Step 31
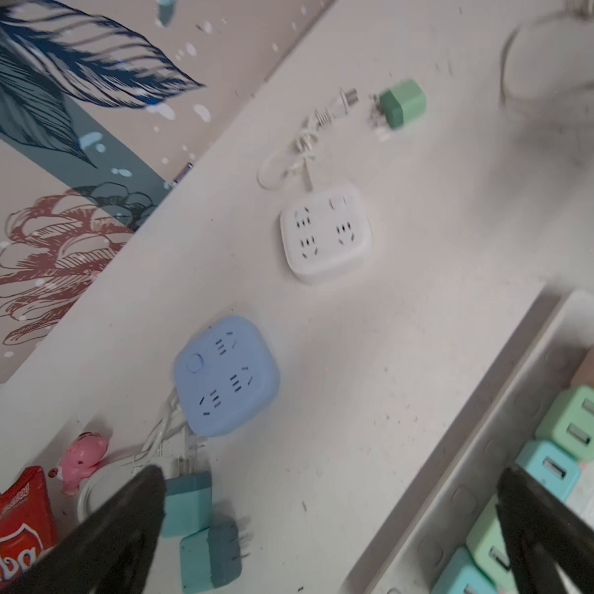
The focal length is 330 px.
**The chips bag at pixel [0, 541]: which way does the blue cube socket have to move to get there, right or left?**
left

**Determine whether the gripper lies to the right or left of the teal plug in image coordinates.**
right

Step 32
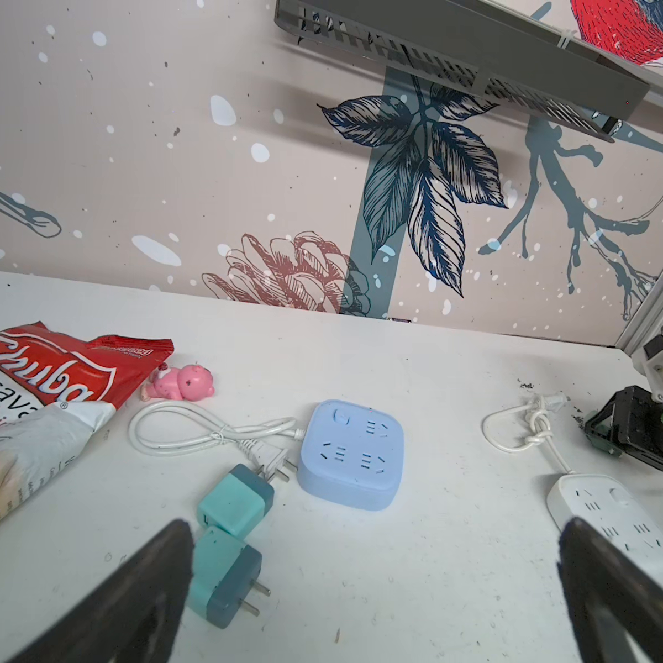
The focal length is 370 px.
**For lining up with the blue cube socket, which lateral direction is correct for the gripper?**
left

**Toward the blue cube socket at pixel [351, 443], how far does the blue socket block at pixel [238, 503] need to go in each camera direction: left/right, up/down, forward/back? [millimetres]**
right by 85; up by 22; forward by 72

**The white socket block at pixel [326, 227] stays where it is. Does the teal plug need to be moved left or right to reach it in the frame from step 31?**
right

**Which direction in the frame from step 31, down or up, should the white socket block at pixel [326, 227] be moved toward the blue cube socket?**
down

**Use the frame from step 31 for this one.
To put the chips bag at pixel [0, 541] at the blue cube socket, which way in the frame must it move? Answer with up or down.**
up

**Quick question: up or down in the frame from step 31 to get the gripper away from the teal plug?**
up

